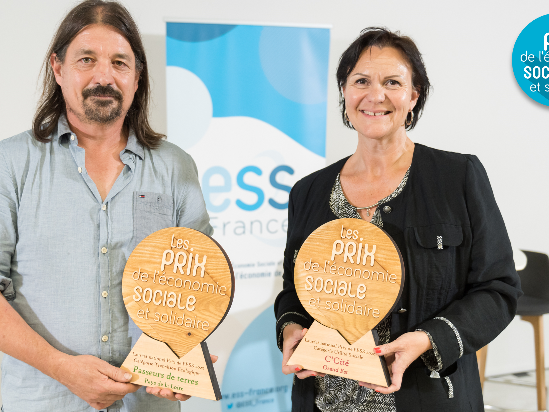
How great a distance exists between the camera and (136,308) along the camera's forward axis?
1.29m

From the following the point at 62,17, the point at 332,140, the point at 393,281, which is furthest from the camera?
the point at 332,140

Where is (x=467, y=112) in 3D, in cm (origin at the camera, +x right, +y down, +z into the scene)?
(145, -71, 354)

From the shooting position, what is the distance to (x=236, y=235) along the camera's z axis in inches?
107

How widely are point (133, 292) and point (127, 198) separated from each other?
27cm

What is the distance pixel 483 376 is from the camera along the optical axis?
9.79 feet

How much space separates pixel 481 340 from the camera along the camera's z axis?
4.16 ft

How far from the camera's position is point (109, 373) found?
125cm

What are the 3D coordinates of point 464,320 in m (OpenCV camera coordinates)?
(0.50, 0.30, 1.25)

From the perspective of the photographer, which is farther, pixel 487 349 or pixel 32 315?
pixel 487 349

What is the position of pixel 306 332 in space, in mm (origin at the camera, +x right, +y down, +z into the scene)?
(88, 355, 1311)

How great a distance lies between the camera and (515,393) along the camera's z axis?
11.2ft

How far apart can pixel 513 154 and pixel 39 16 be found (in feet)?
11.2

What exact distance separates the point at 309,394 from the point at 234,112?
1.73 meters

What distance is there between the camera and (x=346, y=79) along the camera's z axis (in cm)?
149

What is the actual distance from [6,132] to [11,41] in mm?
508

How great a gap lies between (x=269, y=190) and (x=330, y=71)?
1.11m

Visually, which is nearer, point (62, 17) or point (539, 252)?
point (62, 17)

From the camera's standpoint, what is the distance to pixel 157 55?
284 cm

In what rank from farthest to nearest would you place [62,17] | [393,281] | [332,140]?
[332,140], [62,17], [393,281]

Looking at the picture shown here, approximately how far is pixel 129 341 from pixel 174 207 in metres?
0.42

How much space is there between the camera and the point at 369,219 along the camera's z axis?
1.39 m

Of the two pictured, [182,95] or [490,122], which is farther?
[490,122]
